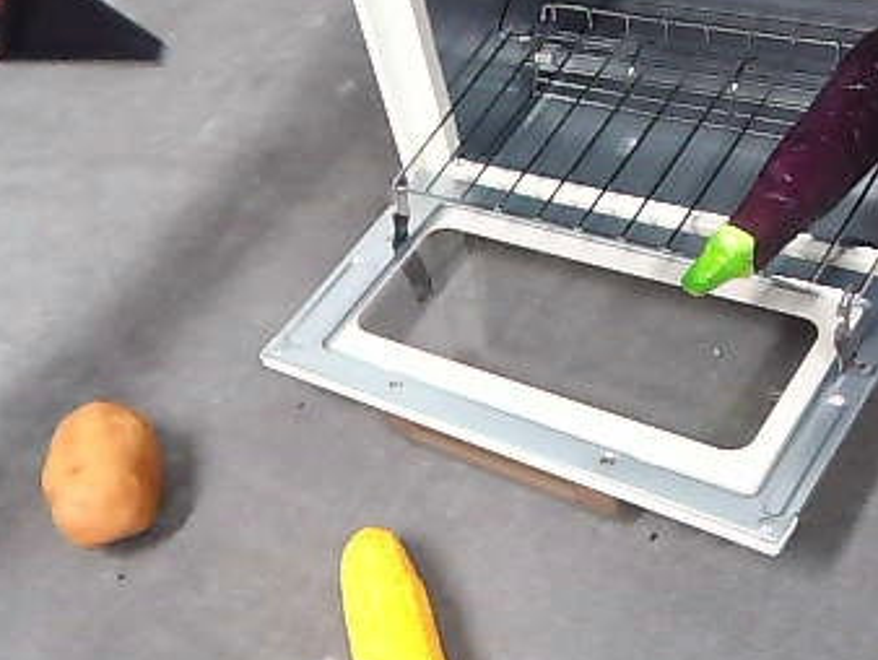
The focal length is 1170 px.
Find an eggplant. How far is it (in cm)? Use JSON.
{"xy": [829, 141], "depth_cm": 51.1}
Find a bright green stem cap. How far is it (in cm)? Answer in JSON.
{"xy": [720, 263], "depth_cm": 51.7}
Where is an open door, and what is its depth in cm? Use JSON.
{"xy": [572, 367], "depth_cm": 63.1}
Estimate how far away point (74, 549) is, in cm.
65.5
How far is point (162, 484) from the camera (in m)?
0.64
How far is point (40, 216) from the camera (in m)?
0.84
